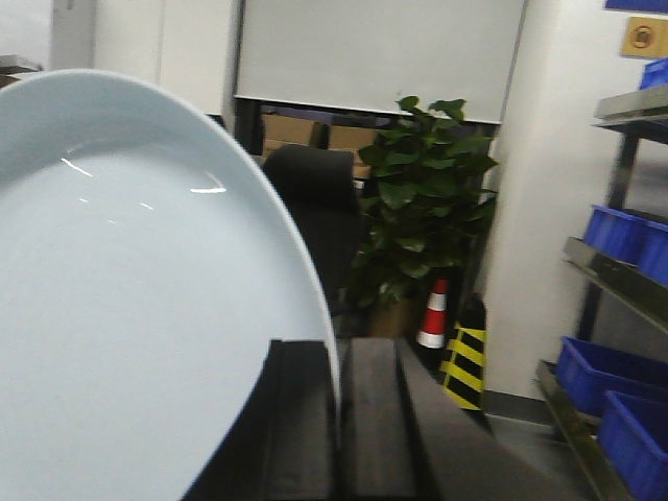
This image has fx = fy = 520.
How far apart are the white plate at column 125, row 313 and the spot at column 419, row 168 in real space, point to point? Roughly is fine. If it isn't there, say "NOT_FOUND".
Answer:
Roughly 2.5 m
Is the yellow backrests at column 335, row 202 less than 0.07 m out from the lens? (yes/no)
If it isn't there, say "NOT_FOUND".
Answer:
NOT_FOUND
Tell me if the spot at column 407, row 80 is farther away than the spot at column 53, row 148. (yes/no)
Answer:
Yes
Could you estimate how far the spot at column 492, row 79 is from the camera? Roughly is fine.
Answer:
Roughly 2.8 m
